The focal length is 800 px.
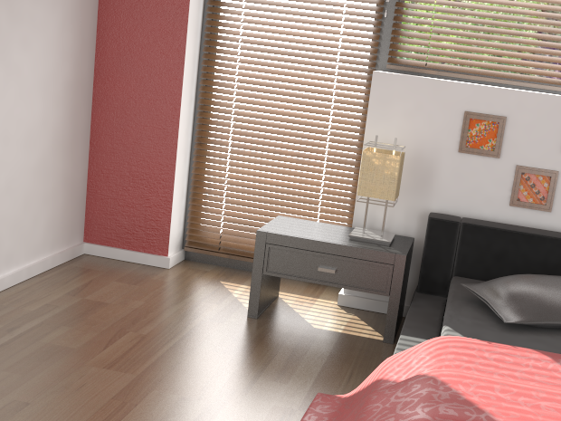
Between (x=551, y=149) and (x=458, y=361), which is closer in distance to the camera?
(x=458, y=361)

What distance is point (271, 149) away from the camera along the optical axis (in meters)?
4.39

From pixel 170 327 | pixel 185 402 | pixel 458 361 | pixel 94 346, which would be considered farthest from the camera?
pixel 170 327

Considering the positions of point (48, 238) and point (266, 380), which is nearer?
point (266, 380)

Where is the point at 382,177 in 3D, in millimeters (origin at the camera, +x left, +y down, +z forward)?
(-468, -154, 3668)

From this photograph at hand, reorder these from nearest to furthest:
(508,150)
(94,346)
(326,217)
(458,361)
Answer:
(458,361) < (94,346) < (508,150) < (326,217)

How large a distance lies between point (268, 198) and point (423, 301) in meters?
1.16

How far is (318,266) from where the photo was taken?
12.1 ft

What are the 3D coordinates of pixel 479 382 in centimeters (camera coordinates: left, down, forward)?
(-59, 51, 236)

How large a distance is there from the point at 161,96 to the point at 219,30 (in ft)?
1.55

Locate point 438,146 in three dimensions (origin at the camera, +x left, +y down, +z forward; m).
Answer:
(-0.77, -0.31, 3.88)

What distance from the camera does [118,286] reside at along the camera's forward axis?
4.05 metres

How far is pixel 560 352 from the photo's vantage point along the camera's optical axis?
2.85 m

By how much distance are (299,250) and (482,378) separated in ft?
4.67

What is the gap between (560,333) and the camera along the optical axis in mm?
3062

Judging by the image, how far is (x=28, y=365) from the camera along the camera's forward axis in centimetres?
303

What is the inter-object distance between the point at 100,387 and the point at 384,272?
136 centimetres

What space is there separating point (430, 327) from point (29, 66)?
2.16m

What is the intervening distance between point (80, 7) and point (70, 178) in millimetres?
874

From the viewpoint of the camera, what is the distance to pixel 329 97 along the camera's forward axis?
168 inches

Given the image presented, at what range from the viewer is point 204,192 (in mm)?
4511

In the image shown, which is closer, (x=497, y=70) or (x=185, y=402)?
(x=185, y=402)

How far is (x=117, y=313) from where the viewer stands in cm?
366
